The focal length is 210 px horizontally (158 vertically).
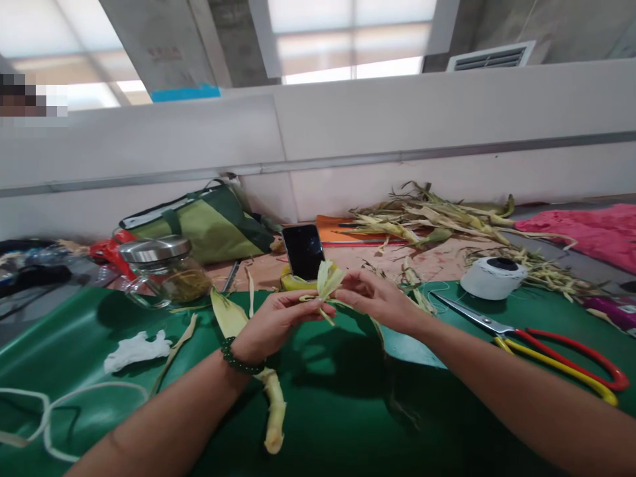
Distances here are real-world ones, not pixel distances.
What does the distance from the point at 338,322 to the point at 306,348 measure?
74 millimetres

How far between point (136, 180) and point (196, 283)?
48.2 cm

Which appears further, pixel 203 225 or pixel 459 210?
pixel 459 210

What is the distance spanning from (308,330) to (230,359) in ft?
0.52

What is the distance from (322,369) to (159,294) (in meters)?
0.35

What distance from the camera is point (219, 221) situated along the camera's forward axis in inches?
18.77

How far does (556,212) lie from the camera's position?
1.902 feet

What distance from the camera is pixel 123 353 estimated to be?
31.0cm

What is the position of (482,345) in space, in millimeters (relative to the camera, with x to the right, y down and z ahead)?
(167, 145, 213)

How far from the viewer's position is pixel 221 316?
0.36 meters

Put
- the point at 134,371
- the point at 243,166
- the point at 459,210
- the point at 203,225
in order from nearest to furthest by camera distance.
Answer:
the point at 134,371 → the point at 203,225 → the point at 243,166 → the point at 459,210

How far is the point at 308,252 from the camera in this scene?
1.386 feet

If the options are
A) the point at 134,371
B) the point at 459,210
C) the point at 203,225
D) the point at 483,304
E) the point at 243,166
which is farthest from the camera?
the point at 459,210

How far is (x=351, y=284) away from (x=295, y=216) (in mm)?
504

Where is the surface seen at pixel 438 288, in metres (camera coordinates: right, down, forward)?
(0.241, 0.134, 0.422)

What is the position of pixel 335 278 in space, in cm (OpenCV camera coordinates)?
(2.2, 6.8, 26.3)

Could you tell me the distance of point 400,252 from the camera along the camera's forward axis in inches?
21.26

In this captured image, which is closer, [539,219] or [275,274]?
[275,274]

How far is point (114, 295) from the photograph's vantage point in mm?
415

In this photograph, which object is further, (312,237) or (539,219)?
(539,219)

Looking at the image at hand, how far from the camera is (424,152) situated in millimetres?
607

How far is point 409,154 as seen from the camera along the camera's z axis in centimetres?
60.1

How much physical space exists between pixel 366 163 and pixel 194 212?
49.4cm
